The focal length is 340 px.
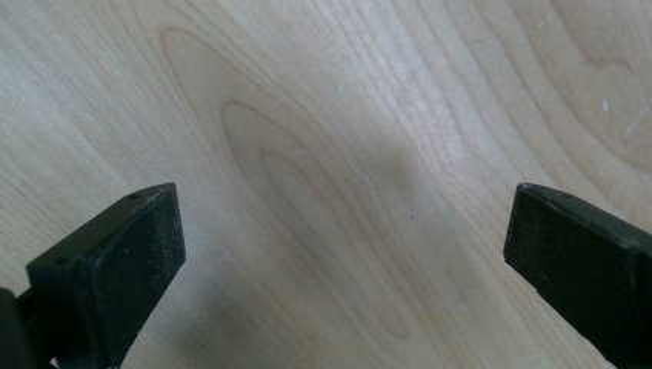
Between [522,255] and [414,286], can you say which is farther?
[414,286]

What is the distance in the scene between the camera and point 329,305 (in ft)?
0.466

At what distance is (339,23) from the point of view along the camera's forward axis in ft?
0.369

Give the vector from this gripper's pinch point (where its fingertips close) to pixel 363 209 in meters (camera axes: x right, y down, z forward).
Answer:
(0.006, 0.004, 0.019)

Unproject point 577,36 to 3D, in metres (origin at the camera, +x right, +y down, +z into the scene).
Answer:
(0.091, -0.053, 0.120)

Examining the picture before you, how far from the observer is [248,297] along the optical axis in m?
0.138

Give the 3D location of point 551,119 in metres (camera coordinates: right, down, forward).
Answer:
(0.087, -0.025, 0.128)

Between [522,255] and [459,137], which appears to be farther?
[459,137]

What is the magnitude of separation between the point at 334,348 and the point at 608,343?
107 mm

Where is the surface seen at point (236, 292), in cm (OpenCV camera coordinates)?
(-3.7, 4.5, 13.7)

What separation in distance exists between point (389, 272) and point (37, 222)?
0.449 feet

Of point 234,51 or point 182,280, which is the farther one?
point 182,280

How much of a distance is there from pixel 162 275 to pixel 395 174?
87 millimetres

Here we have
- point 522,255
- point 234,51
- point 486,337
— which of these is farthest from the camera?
point 486,337

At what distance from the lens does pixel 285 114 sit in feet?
0.391

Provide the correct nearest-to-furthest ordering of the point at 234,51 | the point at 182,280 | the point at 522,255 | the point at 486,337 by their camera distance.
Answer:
the point at 522,255
the point at 234,51
the point at 182,280
the point at 486,337

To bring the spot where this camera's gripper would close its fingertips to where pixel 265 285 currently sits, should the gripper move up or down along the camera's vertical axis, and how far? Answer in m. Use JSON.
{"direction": "down", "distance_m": 0.035}

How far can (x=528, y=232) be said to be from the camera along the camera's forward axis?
0.080 metres

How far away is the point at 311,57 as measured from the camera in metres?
0.115

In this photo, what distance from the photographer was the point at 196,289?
0.135 metres

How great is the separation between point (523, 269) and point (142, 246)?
90 mm

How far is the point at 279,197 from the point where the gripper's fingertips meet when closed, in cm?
3.0

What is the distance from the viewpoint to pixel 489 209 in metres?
0.136

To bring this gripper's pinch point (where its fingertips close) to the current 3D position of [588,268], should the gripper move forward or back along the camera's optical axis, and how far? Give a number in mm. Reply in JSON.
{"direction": "back", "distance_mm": 46}

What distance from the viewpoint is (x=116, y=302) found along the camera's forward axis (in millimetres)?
61
